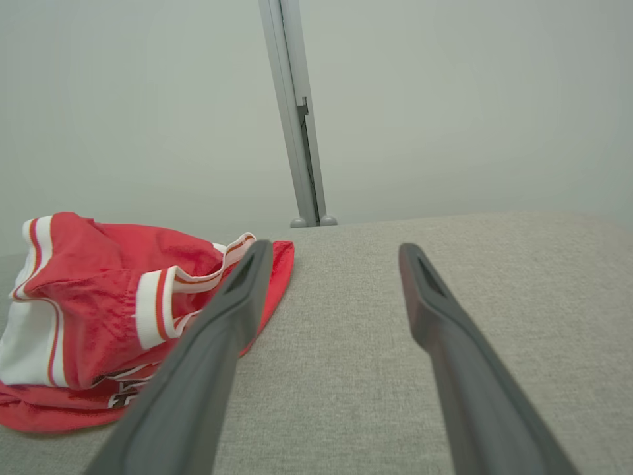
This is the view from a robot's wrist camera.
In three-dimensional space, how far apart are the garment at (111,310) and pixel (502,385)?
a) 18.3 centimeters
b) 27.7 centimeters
a)
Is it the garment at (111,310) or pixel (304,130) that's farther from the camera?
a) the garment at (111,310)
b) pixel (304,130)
b)
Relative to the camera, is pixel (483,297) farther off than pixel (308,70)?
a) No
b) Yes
a)
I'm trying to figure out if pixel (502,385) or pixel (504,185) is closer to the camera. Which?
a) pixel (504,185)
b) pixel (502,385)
b)
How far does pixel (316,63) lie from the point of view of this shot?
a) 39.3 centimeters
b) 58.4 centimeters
b)
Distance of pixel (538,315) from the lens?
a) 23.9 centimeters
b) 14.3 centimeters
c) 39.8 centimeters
a)
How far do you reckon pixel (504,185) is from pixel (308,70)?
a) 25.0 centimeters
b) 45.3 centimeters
b)
